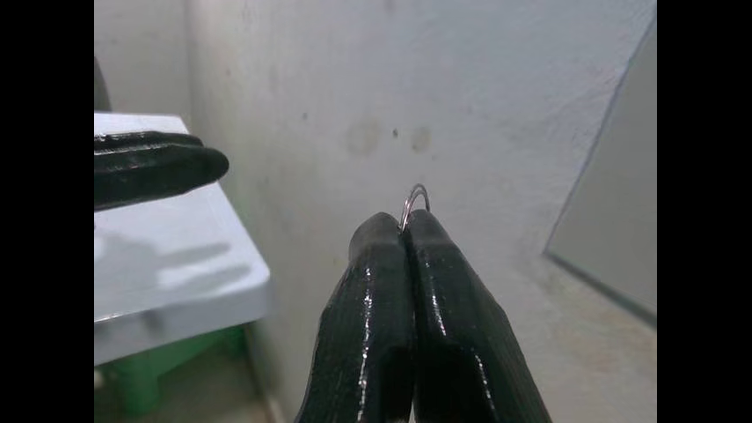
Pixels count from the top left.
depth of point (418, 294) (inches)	2.6
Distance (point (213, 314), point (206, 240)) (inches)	3.8
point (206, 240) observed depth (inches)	15.5
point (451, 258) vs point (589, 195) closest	point (451, 258)
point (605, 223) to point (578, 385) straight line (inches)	4.1
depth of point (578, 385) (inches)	8.5
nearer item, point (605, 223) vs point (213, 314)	point (605, 223)
